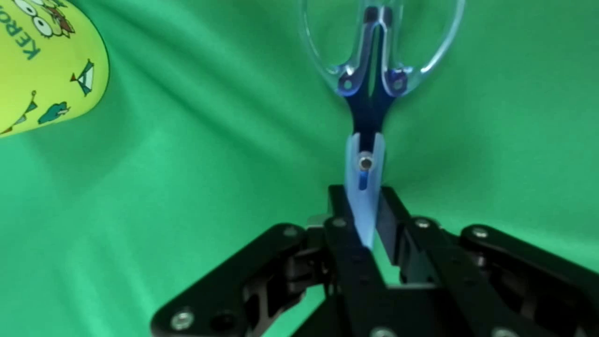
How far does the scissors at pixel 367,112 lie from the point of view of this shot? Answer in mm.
151 mm
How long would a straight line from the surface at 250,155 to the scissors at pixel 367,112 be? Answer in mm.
121 mm
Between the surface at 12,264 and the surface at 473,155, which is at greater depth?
the surface at 12,264
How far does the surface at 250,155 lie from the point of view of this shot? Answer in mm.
251 mm
